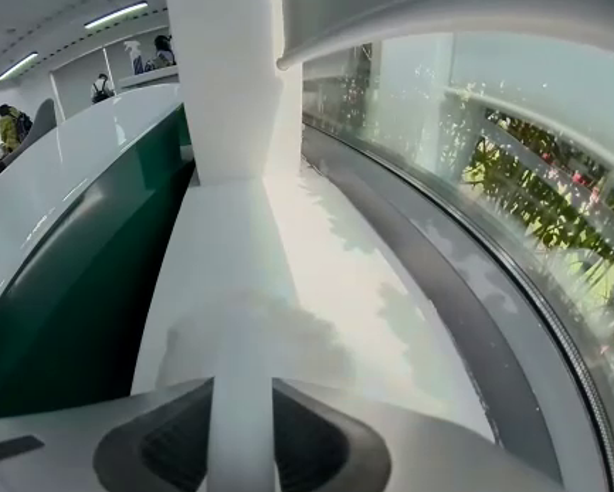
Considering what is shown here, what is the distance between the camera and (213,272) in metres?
0.187

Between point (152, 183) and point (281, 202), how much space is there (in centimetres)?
21.0

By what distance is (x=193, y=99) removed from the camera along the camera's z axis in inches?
11.41

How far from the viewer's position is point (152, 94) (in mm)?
565

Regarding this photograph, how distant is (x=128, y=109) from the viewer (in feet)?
1.793

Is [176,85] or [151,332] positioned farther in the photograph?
[176,85]

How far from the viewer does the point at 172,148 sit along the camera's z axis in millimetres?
364

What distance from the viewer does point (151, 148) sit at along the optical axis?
0.270m

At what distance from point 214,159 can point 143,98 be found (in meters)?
0.596

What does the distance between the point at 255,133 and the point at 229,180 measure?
0.318 ft

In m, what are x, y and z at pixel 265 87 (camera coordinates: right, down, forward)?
(-0.055, -0.267, 0.320)

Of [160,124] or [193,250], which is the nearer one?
[193,250]

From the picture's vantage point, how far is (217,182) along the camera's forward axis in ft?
1.210

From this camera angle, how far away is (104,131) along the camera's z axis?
1.673 ft

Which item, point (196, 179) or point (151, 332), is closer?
point (151, 332)

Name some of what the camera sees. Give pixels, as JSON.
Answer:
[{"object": "white pillar", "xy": [221, 43]}]

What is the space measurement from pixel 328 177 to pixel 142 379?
0.407 m

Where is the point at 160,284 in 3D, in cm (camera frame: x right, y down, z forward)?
(-14.0, 3.6, 17.4)
